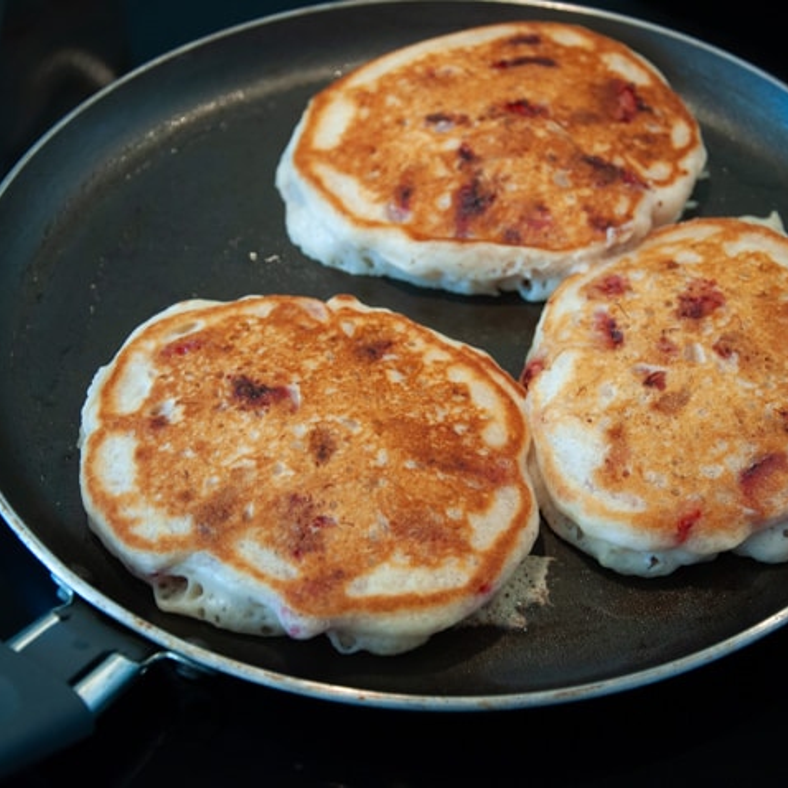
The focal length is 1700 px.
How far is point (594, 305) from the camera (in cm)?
45.5
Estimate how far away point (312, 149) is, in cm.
50.3
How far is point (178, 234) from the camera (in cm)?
50.4
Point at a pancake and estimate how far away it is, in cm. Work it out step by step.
Position in the image: (309, 470)
Endpoints: (81, 424), (536, 513)
Apparent size = sqrt((536 - 81)**2 + (513 - 424)**2) = 464 px
Physical size ~ 11.3 cm
Distance from the camera = focal length * physical size / apparent size = 1700 * 11.3 / 464 = 41.4 cm
